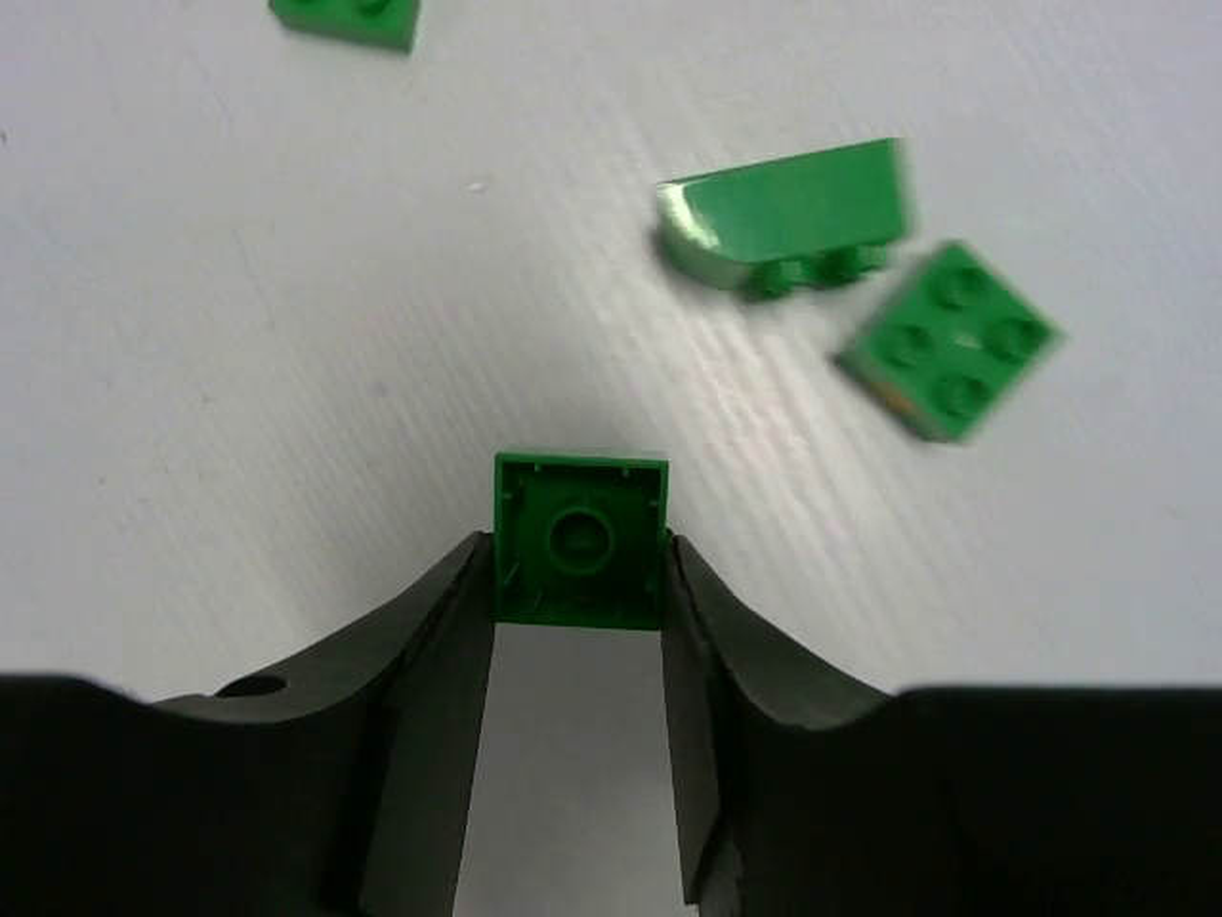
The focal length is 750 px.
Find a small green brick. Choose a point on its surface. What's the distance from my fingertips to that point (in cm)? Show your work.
Where the fingertips would meet: at (579, 553), depth ≈ 14.9 cm
Small green brick: at (951, 342), depth ≈ 15.9 cm
Forward = object depth − fingertip depth = 15.9 − 14.9 = 1.0 cm
Right of the fingertips ≈ 7.9 cm
Down from the fingertips ≈ -4.4 cm
Total distance = √(forward² + right² + down²) = √(1.0² + 7.9² + (-4.4)²) = 9.1 cm
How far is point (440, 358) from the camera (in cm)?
18.2
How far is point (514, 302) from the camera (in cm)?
18.1
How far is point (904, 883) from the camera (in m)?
0.037
